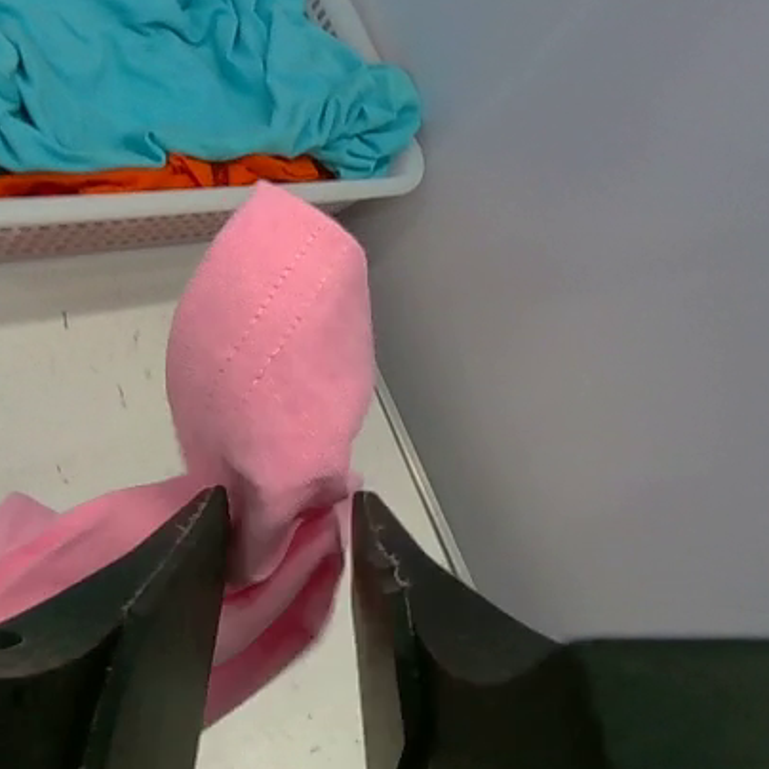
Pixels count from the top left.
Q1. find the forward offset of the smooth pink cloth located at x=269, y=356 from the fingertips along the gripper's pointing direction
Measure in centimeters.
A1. 2.2 cm

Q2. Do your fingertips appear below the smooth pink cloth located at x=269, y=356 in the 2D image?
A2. yes

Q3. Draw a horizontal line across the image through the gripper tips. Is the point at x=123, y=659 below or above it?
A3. below

